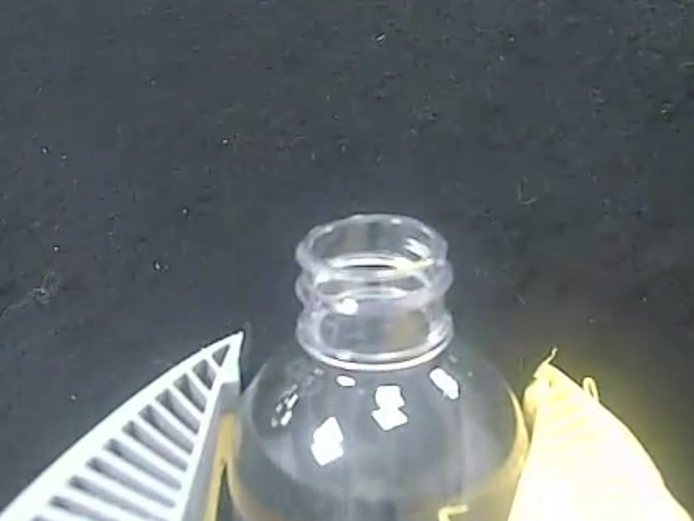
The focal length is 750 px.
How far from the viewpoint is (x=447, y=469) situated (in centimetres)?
10.6

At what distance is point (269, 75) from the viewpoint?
0.944 ft

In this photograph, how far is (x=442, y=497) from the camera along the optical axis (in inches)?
4.12

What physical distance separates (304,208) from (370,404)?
15.7cm

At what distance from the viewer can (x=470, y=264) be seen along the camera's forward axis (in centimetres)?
23.9

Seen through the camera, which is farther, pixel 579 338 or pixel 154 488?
pixel 579 338

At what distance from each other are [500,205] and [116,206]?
0.456ft

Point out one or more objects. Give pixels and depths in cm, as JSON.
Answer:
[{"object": "bottle", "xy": [376, 432], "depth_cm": 10.7}]

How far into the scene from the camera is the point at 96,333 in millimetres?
256

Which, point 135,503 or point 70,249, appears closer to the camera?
point 135,503

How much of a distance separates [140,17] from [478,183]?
16.5 cm

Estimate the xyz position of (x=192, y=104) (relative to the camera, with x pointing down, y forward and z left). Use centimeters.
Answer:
(-6.0, 28.9, 6.0)

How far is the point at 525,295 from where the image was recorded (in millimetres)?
231

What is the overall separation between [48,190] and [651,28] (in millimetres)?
227

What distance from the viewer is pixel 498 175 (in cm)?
25.0

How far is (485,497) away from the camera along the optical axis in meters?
0.106

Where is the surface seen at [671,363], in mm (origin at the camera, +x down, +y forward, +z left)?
(29, 214, -92)

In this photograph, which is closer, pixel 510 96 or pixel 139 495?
pixel 139 495
